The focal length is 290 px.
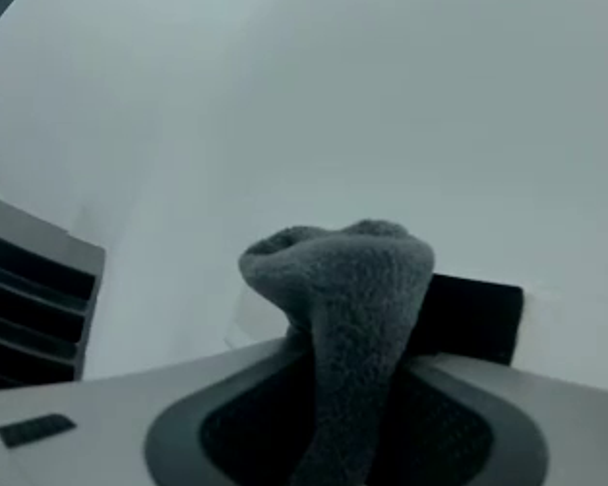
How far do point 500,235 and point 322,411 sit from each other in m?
0.088

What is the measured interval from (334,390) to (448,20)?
0.215 m

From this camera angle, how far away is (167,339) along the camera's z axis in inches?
13.32

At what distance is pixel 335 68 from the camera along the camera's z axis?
8.98 inches

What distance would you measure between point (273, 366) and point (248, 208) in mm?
200

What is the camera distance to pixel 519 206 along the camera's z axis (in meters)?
0.088

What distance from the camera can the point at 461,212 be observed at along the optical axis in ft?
0.353

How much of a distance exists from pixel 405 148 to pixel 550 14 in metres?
0.107

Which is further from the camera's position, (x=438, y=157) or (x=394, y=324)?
(x=438, y=157)

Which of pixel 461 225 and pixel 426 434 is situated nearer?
pixel 426 434

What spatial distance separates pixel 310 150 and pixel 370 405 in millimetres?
180

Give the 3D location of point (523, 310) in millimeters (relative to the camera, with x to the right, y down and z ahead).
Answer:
(71, 26, 80)

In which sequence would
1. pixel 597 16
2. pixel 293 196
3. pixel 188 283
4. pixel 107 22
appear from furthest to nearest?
pixel 107 22 → pixel 188 283 → pixel 293 196 → pixel 597 16

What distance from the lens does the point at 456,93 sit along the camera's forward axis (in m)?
0.123

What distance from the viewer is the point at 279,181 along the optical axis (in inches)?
9.40

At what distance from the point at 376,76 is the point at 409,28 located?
0.048 m

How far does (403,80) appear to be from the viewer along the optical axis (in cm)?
15.7

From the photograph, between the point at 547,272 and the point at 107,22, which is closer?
the point at 547,272

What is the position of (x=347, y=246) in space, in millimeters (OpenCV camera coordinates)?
(13, 1, 88)

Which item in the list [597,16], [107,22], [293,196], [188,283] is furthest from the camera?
[107,22]

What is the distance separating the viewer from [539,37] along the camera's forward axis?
8.8 centimetres

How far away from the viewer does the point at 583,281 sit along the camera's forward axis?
6.6 cm

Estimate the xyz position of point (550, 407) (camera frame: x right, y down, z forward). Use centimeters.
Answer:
(5.4, 4.1, 5.0)
